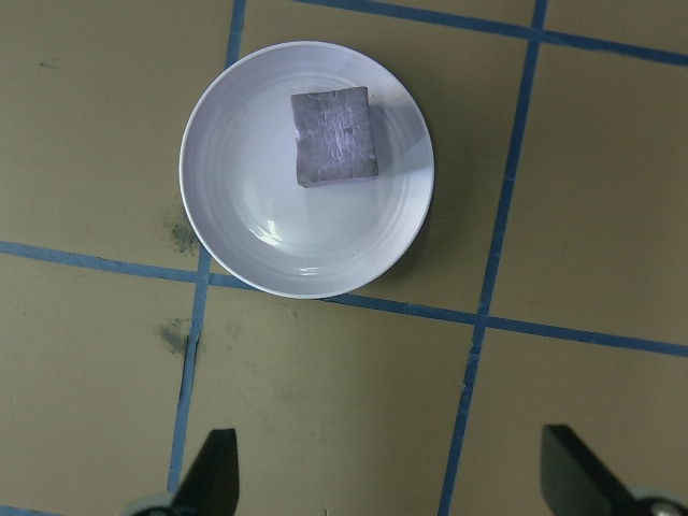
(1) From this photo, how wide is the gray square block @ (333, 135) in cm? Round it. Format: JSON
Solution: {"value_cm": 6}
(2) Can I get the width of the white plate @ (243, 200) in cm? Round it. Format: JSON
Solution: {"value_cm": 20}
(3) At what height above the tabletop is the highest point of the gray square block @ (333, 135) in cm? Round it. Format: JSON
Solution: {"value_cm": 4}
